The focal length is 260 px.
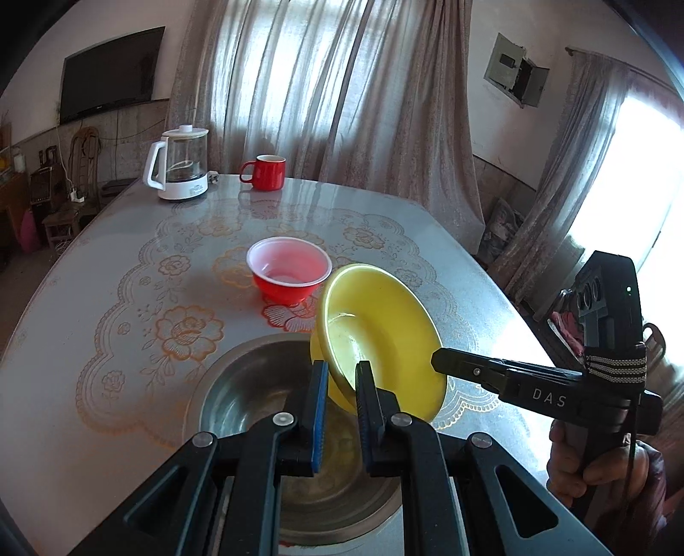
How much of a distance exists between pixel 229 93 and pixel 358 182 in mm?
1119

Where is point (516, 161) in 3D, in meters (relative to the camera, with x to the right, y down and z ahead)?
(1.821, -1.421, 1.982)

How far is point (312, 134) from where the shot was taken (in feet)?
4.999

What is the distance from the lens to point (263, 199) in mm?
591

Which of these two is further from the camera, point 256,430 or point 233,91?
point 233,91

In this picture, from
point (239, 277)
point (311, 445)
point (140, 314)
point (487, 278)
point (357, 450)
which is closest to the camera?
point (311, 445)

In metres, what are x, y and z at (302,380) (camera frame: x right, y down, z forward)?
(-0.036, 0.077, 0.239)

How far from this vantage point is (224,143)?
1418 millimetres

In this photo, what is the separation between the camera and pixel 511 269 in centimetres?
210.6

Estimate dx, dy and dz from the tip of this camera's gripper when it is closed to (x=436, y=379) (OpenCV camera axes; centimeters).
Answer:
(7.5, 2.8, 5.8)

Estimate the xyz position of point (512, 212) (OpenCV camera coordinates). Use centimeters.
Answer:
(169.8, -85.2, 208.8)

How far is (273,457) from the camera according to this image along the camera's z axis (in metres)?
0.060

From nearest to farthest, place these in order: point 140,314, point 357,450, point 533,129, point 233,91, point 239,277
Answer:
point 357,450 → point 140,314 → point 239,277 → point 233,91 → point 533,129

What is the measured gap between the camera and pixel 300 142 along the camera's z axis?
1.548 meters

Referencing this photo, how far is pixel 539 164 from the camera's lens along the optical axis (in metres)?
1.877

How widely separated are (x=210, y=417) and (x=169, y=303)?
207 millimetres

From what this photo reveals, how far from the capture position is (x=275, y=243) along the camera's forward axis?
0.371 meters

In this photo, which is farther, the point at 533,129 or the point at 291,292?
the point at 533,129

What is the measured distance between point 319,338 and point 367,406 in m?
0.051

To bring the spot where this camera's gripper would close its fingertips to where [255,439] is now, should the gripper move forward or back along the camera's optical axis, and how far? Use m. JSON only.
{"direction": "back", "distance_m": 0.064}

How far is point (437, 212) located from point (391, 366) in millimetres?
1818

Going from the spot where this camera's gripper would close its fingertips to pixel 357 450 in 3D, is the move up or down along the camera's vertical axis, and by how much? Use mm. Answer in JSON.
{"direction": "down", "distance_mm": 100}

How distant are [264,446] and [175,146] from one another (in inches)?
24.39

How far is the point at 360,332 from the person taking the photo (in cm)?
20.0

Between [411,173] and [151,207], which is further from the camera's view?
[411,173]

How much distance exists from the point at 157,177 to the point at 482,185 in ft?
8.801

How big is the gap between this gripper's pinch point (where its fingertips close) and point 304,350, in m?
0.105
